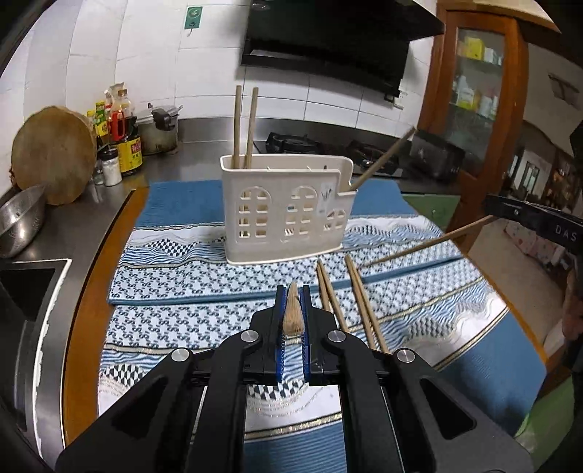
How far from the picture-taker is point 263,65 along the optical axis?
790mm

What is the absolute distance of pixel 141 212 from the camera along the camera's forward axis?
0.385 metres

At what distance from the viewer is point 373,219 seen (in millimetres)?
481

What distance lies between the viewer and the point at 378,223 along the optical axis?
0.469 metres

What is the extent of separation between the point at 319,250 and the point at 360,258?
7.3cm

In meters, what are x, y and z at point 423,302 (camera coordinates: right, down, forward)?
(0.205, 0.107, 0.303)

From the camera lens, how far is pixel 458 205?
1075 mm

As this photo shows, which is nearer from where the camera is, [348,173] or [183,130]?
[348,173]

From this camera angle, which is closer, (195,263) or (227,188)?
(227,188)

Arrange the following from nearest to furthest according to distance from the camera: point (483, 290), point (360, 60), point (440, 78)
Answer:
point (483, 290) → point (360, 60) → point (440, 78)

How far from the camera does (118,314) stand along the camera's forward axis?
0.208 m

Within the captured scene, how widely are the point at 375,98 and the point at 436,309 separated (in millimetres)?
1252

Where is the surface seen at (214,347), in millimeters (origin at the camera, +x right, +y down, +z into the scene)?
(-87, 123, 213)

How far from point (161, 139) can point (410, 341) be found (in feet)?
3.175

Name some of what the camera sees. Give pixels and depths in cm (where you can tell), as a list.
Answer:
- utensil holder (286, 207): 28.4 cm
- blue patterned cloth (182, 283): 26.8 cm
- chopstick (430, 244)

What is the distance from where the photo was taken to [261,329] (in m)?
0.081

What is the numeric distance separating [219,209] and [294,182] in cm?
22.2

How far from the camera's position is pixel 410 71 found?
3.312 ft
